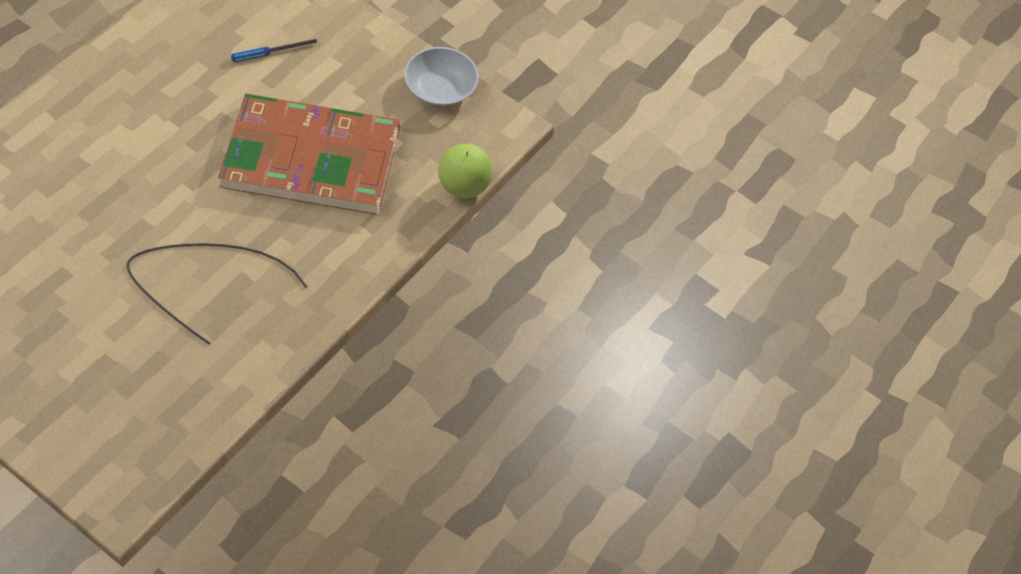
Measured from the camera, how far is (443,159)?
203.3cm

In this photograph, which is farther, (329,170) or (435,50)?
(435,50)

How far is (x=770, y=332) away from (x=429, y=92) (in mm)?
1129

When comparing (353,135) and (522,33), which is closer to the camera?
(353,135)

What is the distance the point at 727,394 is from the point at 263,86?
122.6 centimetres

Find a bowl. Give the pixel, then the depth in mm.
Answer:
(441, 76), 2183 mm

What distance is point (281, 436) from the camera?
275.9 cm

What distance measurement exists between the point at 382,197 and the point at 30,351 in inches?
20.91

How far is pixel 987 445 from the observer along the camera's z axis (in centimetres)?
288.2

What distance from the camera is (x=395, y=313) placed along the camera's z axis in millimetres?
2928

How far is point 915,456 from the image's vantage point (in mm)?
2855

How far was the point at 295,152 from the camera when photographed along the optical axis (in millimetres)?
2056

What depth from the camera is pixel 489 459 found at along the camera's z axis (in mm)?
2771

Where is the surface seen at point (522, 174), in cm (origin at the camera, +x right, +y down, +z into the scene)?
(2.7, -24.9, 314.5)

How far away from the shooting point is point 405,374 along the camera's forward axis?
2.855m

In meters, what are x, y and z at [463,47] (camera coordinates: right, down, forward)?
(-0.110, -0.564, 3.327)

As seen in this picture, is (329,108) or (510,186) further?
(510,186)

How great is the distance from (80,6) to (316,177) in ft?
5.024

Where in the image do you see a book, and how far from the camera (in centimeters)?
[309,154], 205.7 centimeters
